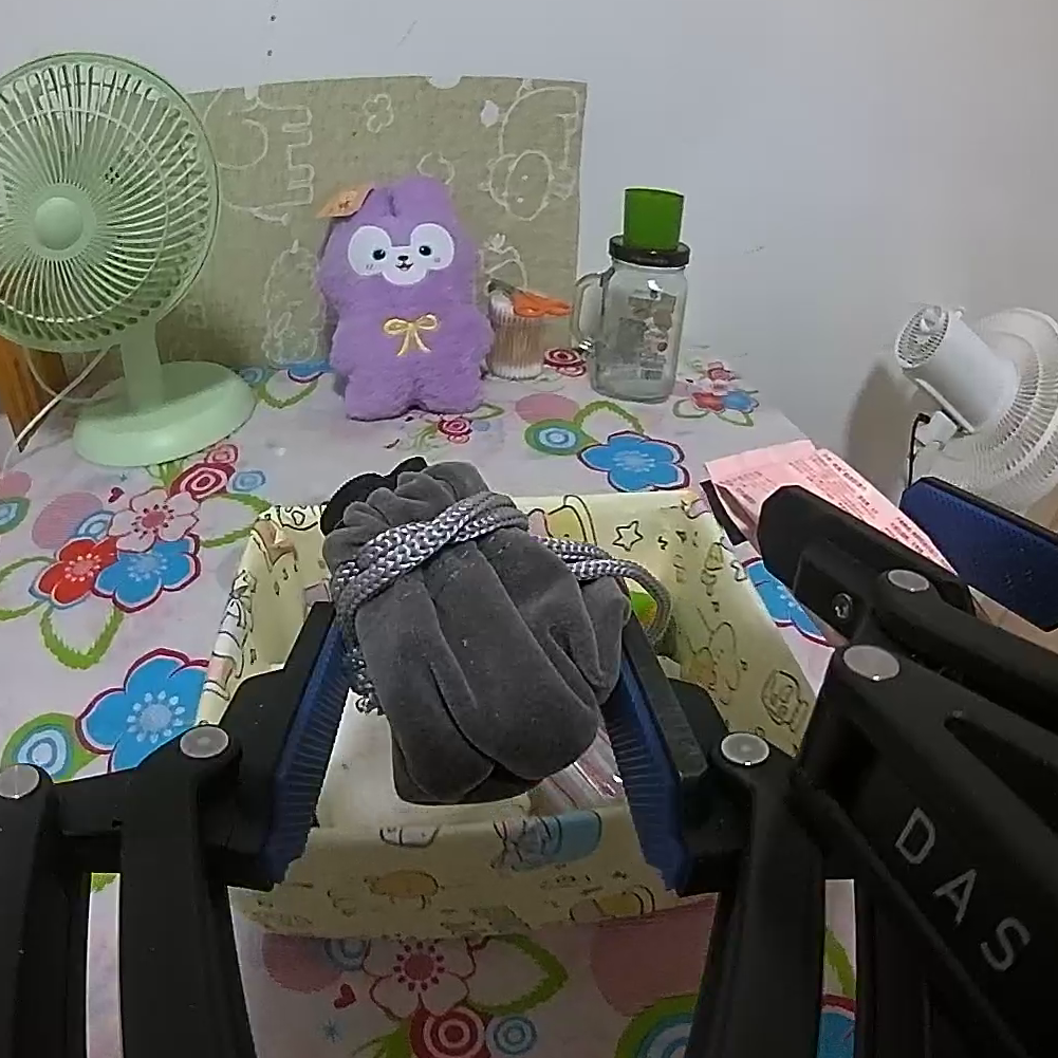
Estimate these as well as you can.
Is it true that the green desk fan is anywhere but the left half of the image? no
If a depth cutoff kept only the closer of the fluffy purple plush toy and the grey drawstring pouch, would the fluffy purple plush toy be kept? no
If a laser pointer held at the green desk fan put its dot on the fluffy purple plush toy, in which direction across the image was it shining, right or left? right
If you cropped rows off the bottom of the photo one at a time, which of the green desk fan or the grey drawstring pouch would disappear first? the grey drawstring pouch
If a second camera were placed far out along the first camera's view direction, facing back at it, which object would it see as closer, the fluffy purple plush toy or the green desk fan? the fluffy purple plush toy
Holding which one near the lens would let the robot see less of the scene, the fluffy purple plush toy or the grey drawstring pouch? the fluffy purple plush toy
